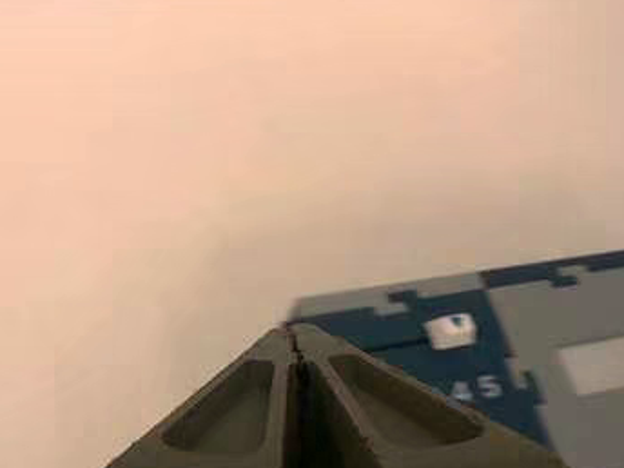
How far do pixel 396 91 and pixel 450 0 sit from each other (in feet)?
0.40

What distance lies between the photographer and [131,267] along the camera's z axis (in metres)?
0.46

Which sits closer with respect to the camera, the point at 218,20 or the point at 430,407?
the point at 430,407

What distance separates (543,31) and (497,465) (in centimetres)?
63.0

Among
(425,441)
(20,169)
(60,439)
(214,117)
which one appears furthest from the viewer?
(214,117)

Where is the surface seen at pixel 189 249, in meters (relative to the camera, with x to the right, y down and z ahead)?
(-0.075, 0.009, 0.473)

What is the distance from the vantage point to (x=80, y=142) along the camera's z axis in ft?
1.62

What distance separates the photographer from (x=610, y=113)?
0.63m

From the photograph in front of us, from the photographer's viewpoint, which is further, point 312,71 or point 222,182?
point 312,71

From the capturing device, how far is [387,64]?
0.60 metres

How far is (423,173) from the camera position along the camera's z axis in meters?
0.55

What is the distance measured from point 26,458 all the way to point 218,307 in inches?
5.28

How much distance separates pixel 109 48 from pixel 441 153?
24.5cm

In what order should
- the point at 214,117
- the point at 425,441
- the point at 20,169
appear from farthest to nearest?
the point at 214,117
the point at 20,169
the point at 425,441

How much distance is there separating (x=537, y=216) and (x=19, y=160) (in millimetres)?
347

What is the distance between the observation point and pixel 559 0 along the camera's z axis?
2.258ft

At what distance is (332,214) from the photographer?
0.51m

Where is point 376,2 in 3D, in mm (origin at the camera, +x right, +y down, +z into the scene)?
(50, -185, 631)

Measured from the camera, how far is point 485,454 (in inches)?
3.46

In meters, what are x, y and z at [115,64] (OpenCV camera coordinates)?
(-0.137, -0.118, 0.534)

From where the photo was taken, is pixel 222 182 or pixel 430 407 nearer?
pixel 430 407

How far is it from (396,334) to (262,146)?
199 mm

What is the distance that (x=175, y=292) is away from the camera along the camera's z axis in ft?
1.49
